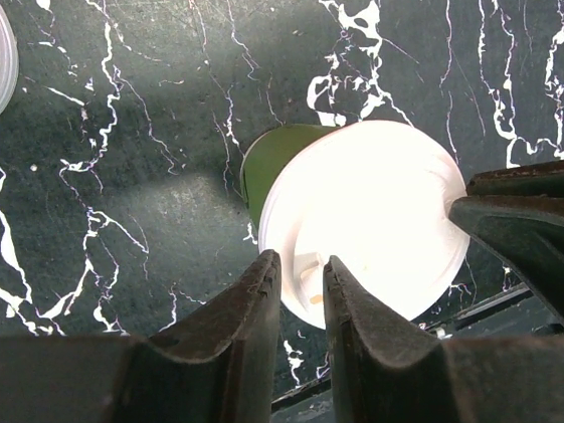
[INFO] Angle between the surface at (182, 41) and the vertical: 90°
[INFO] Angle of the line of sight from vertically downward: 25°
